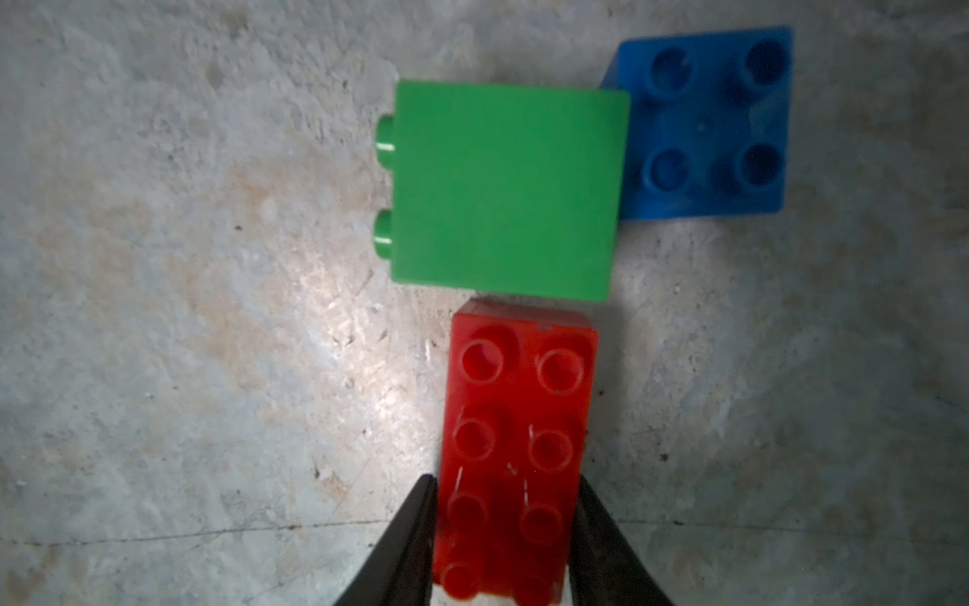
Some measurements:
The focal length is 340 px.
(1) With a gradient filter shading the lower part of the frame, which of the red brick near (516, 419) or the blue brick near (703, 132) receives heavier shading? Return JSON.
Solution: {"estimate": "the red brick"}
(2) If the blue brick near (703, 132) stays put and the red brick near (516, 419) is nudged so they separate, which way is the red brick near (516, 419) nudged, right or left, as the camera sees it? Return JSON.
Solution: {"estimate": "left"}
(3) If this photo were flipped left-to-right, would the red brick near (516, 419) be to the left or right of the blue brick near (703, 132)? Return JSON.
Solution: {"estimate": "right"}
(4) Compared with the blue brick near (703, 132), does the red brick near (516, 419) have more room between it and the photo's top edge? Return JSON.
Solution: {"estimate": "yes"}
